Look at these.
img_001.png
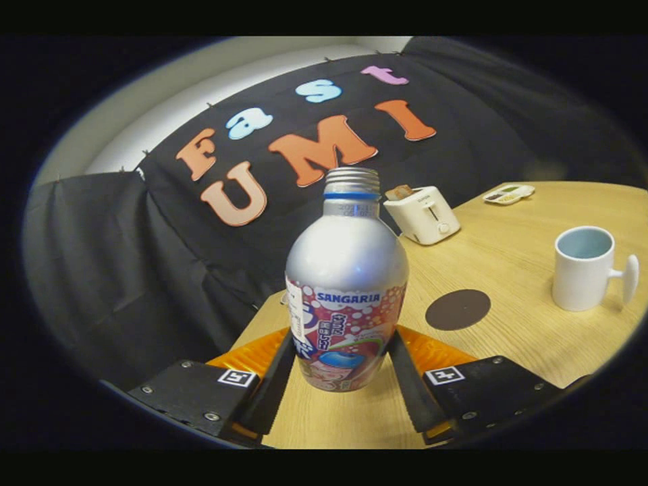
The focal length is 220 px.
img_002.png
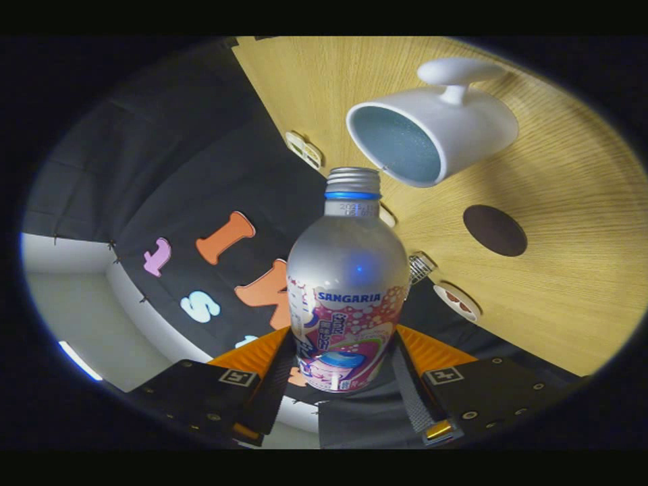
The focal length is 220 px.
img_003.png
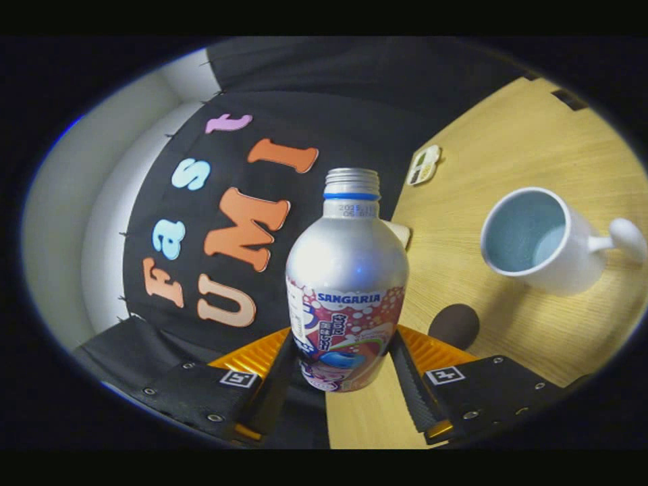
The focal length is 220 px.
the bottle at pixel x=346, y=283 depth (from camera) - 8.9 centimeters.
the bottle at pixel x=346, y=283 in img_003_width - 5.8 centimeters.
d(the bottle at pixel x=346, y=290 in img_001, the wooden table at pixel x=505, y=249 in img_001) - 36.0 centimeters.
